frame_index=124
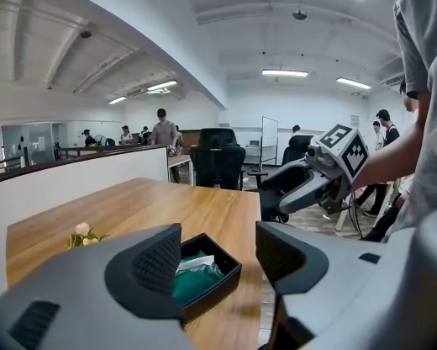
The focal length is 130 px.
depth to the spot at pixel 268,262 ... 0.08 m
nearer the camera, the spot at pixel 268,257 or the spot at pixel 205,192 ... The spot at pixel 268,257
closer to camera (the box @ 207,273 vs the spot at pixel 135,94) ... The box @ 207,273
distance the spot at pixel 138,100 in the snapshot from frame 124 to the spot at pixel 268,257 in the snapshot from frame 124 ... 7.06 m
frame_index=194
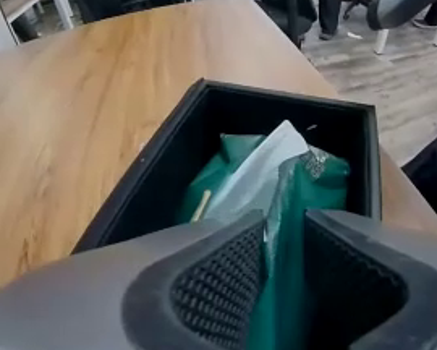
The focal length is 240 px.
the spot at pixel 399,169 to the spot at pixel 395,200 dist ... 0.04 m
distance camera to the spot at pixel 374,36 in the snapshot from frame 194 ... 1.55 m
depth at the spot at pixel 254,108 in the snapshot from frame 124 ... 3.96 m
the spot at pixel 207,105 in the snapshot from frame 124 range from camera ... 4.36 m
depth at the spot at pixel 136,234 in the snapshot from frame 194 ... 0.14 m
